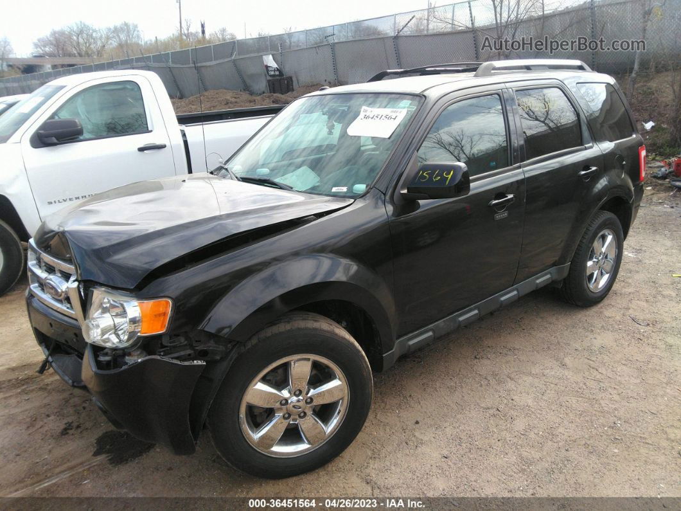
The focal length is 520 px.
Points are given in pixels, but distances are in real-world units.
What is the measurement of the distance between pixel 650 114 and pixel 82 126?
10.5 m

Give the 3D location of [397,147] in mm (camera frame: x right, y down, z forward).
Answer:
(325, -611, 2953)

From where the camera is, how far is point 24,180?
5012 millimetres

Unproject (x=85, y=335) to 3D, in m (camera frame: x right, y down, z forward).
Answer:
(-1.11, 0.35, 2.28)

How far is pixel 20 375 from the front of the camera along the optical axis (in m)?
3.65

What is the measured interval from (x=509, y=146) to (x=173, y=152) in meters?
3.68

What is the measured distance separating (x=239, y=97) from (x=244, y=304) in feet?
67.7

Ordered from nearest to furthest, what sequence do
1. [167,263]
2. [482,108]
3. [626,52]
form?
[167,263] → [482,108] → [626,52]

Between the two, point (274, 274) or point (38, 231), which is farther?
point (38, 231)

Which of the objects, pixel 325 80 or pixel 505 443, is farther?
pixel 325 80

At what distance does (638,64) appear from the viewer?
11.4 meters

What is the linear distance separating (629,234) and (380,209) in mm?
4847

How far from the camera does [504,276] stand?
3555 millimetres

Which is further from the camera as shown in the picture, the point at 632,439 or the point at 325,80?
the point at 325,80

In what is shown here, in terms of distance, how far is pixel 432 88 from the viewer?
10.6ft

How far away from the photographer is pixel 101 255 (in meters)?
2.29

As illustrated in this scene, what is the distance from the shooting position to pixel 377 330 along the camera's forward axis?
285 cm

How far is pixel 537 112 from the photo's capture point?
3.72m

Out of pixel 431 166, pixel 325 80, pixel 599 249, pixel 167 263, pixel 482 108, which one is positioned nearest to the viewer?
pixel 167 263

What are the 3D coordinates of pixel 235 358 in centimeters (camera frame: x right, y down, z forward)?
(-46, 45, 231)

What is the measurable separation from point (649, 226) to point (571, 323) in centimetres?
324

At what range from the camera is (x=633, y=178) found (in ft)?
14.6

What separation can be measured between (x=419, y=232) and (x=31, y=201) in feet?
13.3
